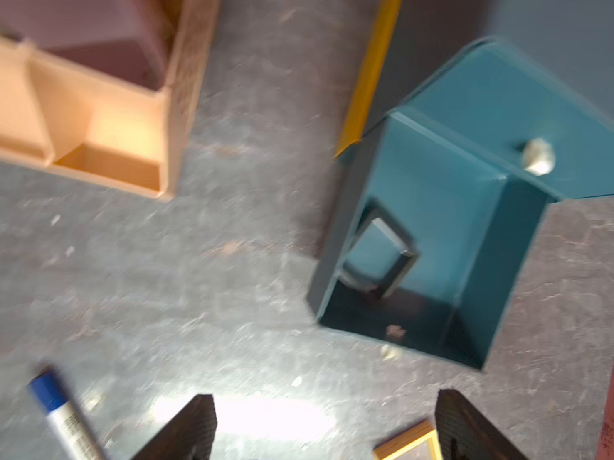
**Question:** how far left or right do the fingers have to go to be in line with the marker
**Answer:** left by 0.225 m

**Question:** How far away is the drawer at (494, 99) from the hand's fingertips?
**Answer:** 0.185 m

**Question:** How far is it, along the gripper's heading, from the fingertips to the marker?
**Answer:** 0.089 m

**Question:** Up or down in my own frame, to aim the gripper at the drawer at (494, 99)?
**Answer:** up

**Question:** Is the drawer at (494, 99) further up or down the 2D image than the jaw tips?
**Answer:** up

